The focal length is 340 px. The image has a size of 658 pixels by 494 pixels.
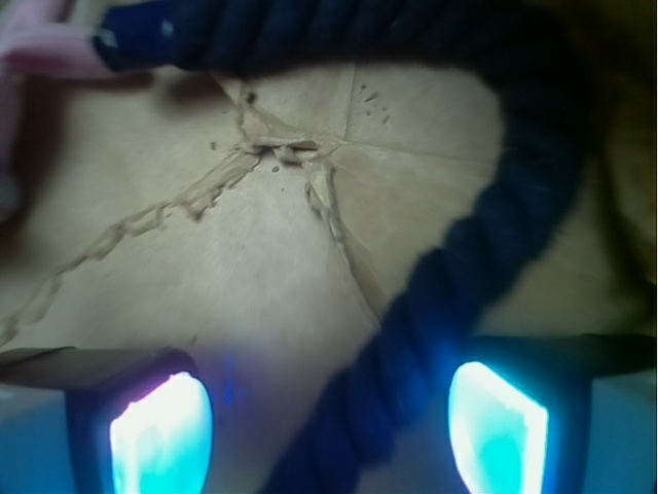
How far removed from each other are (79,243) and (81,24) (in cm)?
5.6

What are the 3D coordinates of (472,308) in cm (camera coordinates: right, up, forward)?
(3.6, -1.3, 7.6)

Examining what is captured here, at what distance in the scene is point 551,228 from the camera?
0.252 feet

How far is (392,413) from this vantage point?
0.075m

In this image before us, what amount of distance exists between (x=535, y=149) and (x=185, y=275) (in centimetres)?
8.8

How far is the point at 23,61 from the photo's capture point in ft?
0.217

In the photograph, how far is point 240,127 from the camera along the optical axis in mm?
81

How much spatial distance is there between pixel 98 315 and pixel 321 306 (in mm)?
52

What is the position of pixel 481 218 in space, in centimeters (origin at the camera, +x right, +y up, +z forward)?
(4.0, 0.8, 7.9)

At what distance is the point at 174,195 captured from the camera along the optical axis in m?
0.080

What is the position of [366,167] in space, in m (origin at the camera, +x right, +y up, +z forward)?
(0.013, 0.020, 0.080)

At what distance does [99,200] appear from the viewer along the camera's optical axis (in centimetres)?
8.0

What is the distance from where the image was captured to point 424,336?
0.075 metres

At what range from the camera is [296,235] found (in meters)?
0.080

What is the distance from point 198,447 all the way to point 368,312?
0.157ft

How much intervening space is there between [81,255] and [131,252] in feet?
0.040

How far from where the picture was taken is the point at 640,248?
6.6 centimetres

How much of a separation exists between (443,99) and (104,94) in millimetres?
84
